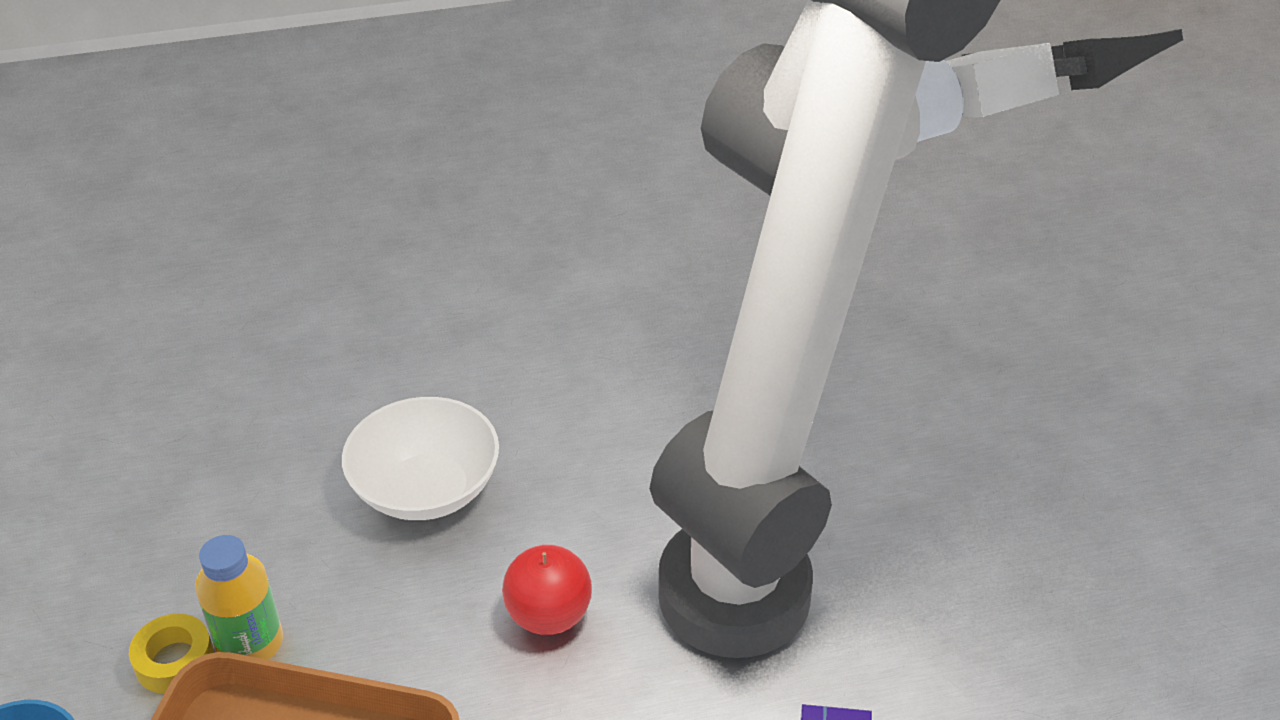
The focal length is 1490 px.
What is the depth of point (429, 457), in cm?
119.2
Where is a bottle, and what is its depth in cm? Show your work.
Location: (237, 600)
Endpoints: (202, 610), (270, 589)
Span in pixels = sqrt((270 - 202)**2 + (610 - 589)**2) = 71 px
True span ~ 4.6 cm
Depth = focal length * true span / span in pixels = 1490 * 4.6 / 71 = 96.5 cm
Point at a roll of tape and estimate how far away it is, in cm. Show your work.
Location: (161, 638)
Endpoints: (136, 674), (200, 620)
Span in pixels = sqrt((200 - 136)**2 + (674 - 620)**2) = 84 px
True span ~ 5.6 cm
Depth = focal length * true span / span in pixels = 1490 * 5.6 / 84 = 99.3 cm
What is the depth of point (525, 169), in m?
1.484
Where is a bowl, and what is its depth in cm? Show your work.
Location: (420, 457)
Endpoints: (342, 458), (496, 458)
Span in pixels = 496 - 342 = 154 px
True span ~ 11.9 cm
Depth = focal length * true span / span in pixels = 1490 * 11.9 / 154 = 115.1 cm
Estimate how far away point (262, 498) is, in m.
1.167
